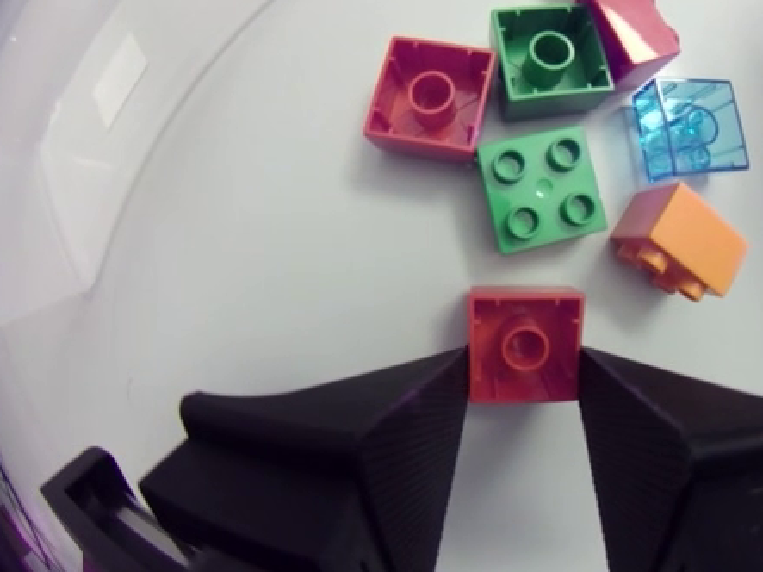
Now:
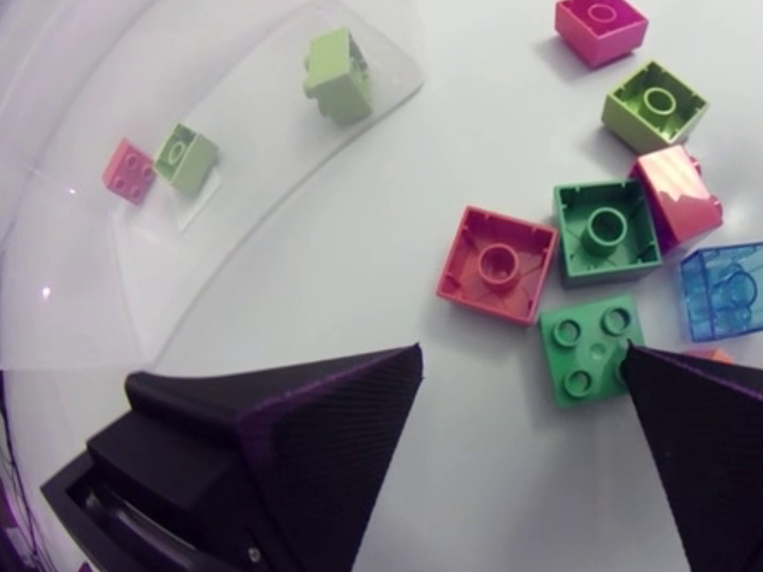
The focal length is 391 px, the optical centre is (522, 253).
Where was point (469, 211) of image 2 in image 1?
[395, 41]
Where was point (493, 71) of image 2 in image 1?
out of view
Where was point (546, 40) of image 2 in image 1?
out of view
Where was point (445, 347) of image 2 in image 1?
[371, 194]
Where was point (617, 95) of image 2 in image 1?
out of view
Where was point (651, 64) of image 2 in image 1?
out of view
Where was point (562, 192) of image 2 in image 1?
[500, 15]
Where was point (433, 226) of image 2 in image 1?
[358, 65]
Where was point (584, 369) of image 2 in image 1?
[530, 206]
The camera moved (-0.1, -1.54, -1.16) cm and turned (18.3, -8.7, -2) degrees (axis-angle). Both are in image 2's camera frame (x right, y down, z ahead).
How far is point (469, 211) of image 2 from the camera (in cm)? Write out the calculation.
Match in image 1: (395, 41)
Lens distortion: too large to triangulate
Estimated depth ≈ 12.8 cm
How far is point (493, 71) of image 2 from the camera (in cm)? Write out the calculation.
Match in image 1: out of view, so can't triangulate
Estimated depth ≈ 17.0 cm
